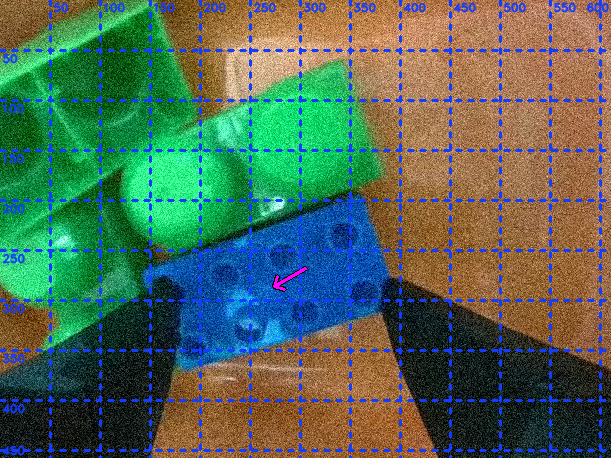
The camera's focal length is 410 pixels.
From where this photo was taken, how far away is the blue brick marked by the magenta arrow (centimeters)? about 10.0 cm
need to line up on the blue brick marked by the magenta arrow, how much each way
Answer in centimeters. 0.3 cm left, 0.9 cm up
